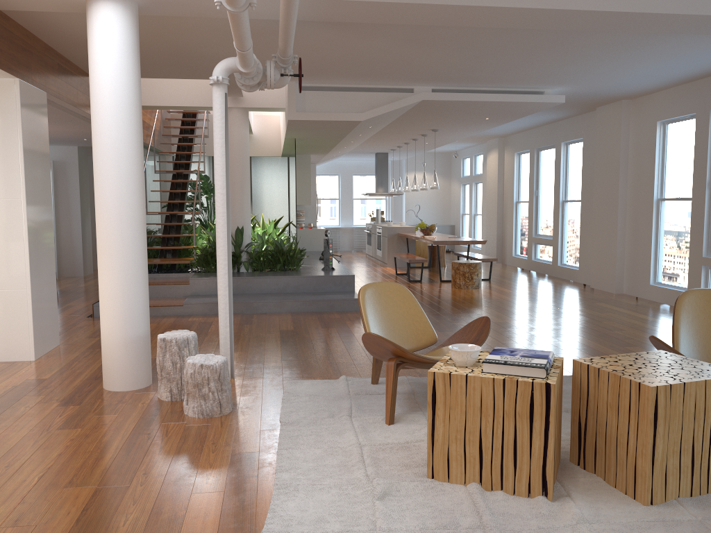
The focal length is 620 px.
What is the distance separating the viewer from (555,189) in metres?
10.8

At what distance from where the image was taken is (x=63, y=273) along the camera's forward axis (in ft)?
36.7

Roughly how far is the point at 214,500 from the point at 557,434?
61.6 inches

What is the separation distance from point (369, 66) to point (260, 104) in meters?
2.28

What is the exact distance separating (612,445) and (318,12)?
3.36 meters

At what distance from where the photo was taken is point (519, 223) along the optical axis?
12.7m

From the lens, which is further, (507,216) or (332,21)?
(507,216)

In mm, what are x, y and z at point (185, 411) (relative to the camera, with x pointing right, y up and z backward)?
(-1038, -881, -3748)

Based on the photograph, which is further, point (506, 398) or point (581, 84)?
point (581, 84)

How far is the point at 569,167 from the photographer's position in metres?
10.6

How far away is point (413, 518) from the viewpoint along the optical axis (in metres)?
2.49

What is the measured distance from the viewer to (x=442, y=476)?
9.16 ft

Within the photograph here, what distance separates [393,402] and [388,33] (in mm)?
3201

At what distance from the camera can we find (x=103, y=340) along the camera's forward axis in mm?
4230

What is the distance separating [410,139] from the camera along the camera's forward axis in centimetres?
1173

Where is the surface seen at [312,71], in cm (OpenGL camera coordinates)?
(-47, 210, -662)

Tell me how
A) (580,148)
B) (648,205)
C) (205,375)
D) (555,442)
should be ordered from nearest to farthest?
(555,442)
(205,375)
(648,205)
(580,148)

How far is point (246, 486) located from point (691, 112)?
6965 mm

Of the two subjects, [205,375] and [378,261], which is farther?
[378,261]

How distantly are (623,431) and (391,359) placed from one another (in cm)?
136

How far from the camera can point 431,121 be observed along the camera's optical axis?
9318mm

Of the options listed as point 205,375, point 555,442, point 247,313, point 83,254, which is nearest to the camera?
point 555,442

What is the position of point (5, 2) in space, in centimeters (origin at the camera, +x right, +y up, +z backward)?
(-234, 177, -412)
